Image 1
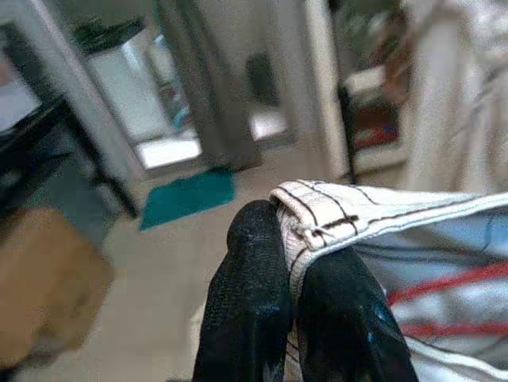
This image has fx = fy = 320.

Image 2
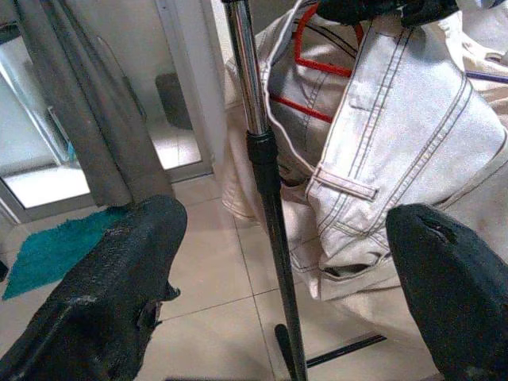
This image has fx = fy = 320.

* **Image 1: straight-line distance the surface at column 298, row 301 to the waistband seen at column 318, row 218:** 18mm
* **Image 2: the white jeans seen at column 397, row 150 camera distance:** 278mm
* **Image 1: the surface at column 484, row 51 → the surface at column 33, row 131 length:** 1230mm
